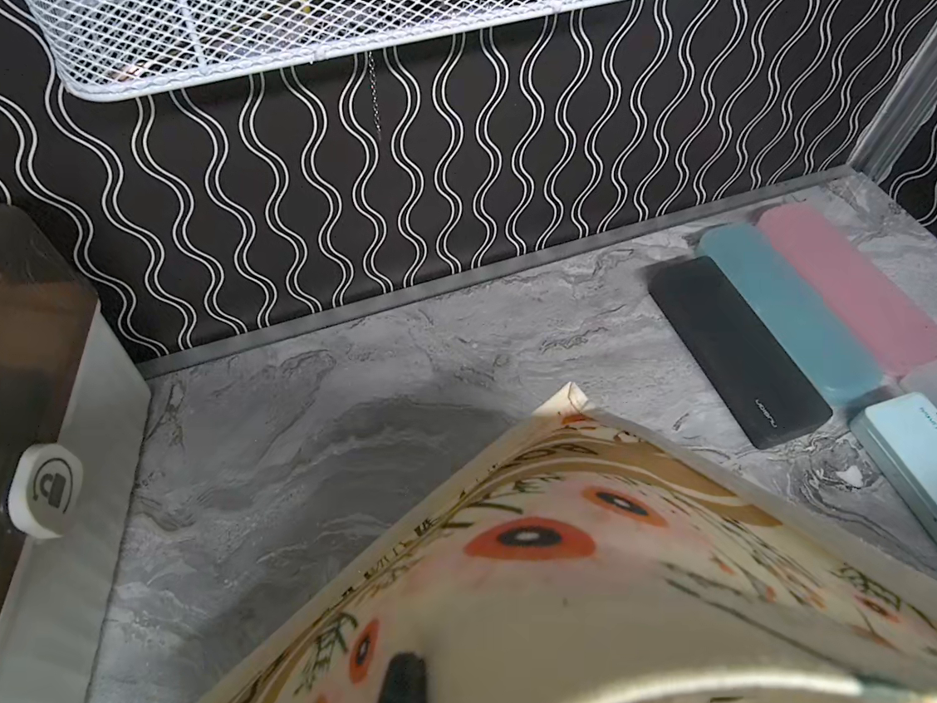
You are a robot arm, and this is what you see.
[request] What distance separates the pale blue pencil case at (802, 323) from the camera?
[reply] About 56.3 centimeters.
